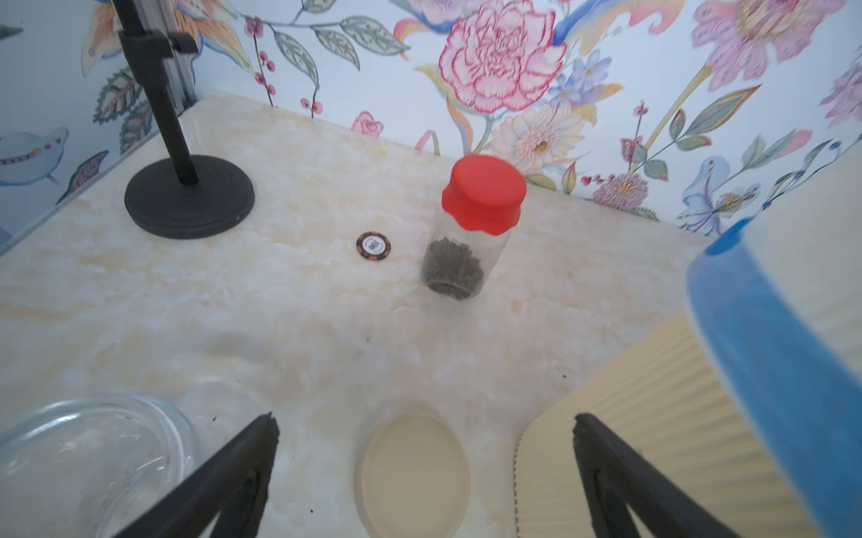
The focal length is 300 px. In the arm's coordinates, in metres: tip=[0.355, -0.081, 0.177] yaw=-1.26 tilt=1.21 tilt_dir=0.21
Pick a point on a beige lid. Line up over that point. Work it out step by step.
Beige lid: at (412, 471)
Spot straight below the gripper: (366, 497)
Gap right in the picture ≈ 0.034 m
Gap up in the picture ≈ 0.016 m
Picture right, in the arm's axes = (cos(yaw), sin(yaw)) = (cos(-1.26), sin(-1.26)) = (0.306, -0.952)
Picture up, in the arm's axes = (-sin(yaw), cos(yaw)) = (0.952, 0.306)
Move = gap right × picture right + gap up × picture up = 0.034 × (0.306, -0.952) + 0.016 × (0.952, 0.306) = (0.026, -0.027) m
Goal = tip + move = (0.355, -0.081) + (0.026, -0.027) = (0.381, -0.108) m
Distance to move = √(0.026² + (-0.027)²) = 0.037 m
Lined up before the move (within 0.02 m)? 0.037 ≥ 0.02, so no
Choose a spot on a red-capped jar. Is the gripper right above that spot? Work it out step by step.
Red-capped jar: at (466, 232)
Spot straight below the gripper: (366, 497)
Gap right in the picture ≈ 0.051 m
Gap up in the picture ≈ 0.161 m
Picture right, in the arm's axes = (cos(yaw), sin(yaw)) = (cos(-1.26), sin(-1.26)) = (0.306, -0.952)
Picture up, in the arm's axes = (-sin(yaw), cos(yaw)) = (0.952, 0.306)
Move = gap right × picture right + gap up × picture up = 0.051 × (0.306, -0.952) + 0.161 × (0.952, 0.306) = (0.169, 0.001) m
Goal = tip + move = (0.355, -0.081) + (0.169, 0.001) = (0.524, -0.080) m
Distance to move = √(0.169² + 0.001²) = 0.169 m
Lined up (within 0.02 m)? 0.169 ≥ 0.02, so no
